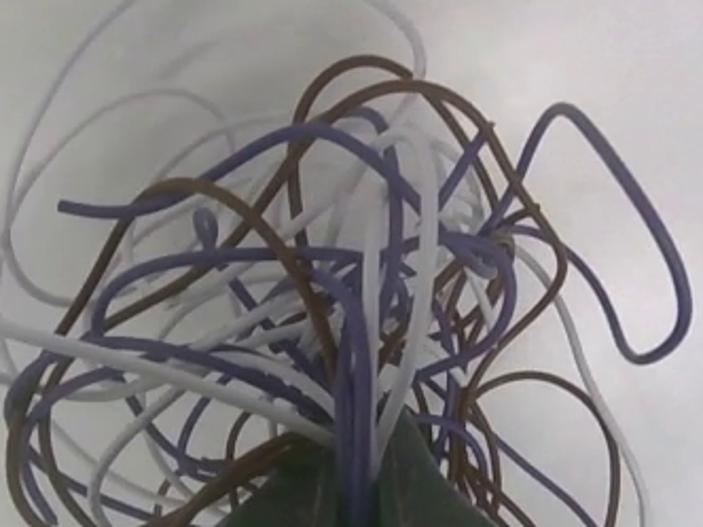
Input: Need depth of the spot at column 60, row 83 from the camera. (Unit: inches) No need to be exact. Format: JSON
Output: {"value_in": 8}
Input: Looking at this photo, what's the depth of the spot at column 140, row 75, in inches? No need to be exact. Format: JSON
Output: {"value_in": 8}
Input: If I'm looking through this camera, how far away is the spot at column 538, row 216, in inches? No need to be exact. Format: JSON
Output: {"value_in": 8}
